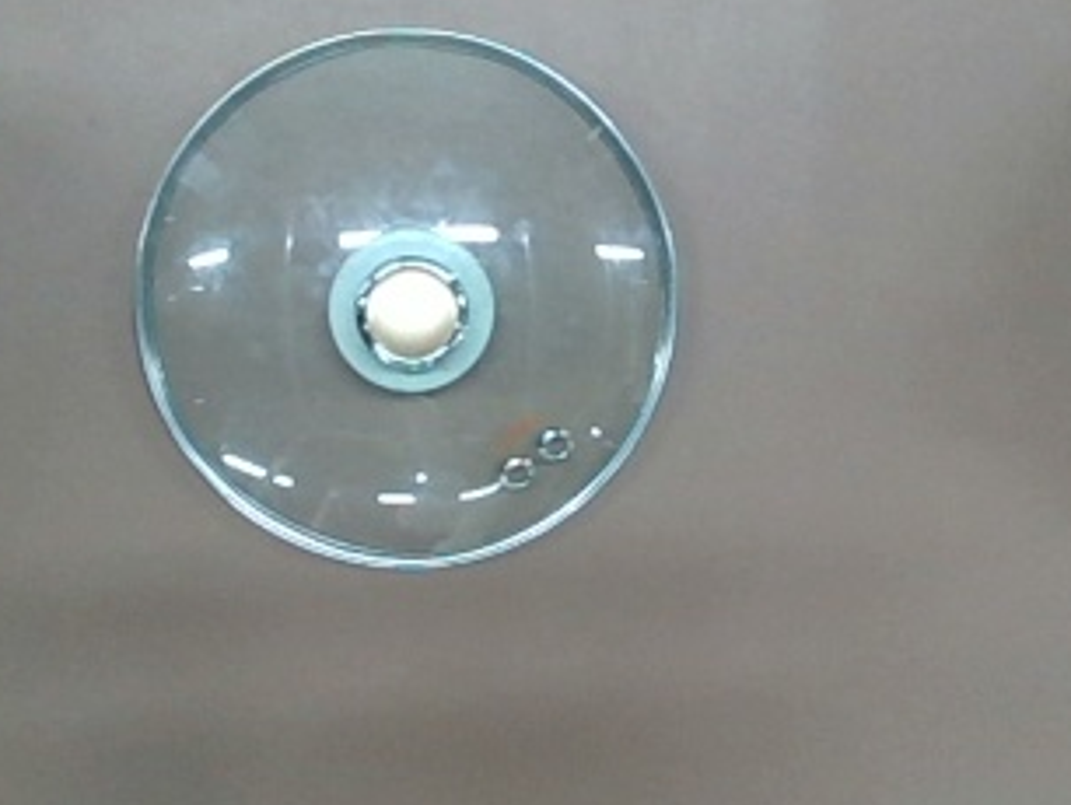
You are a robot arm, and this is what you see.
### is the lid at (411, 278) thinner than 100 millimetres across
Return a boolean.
False

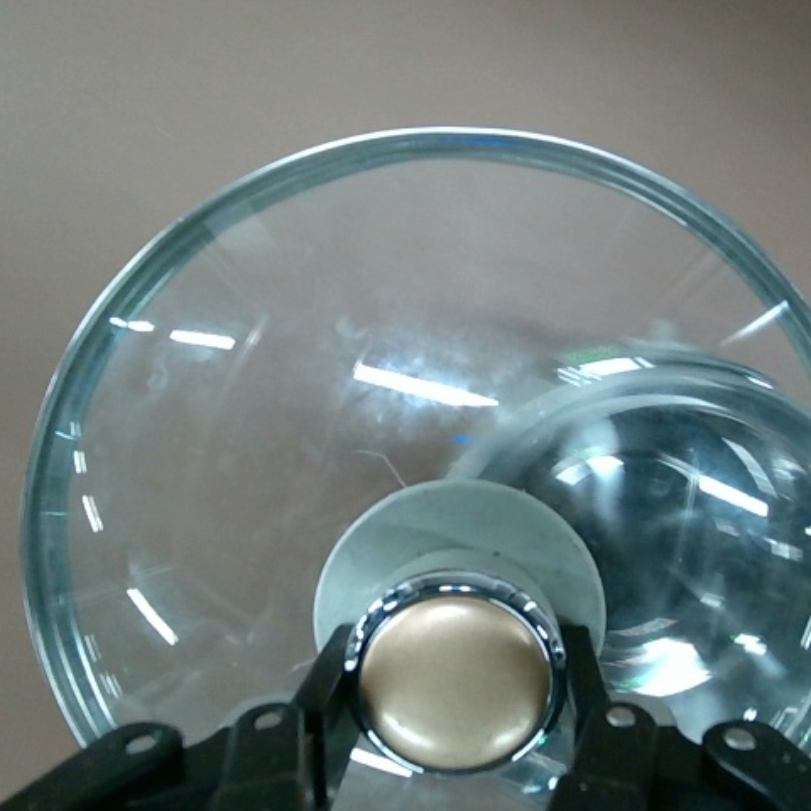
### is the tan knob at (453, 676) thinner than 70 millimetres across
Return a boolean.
True

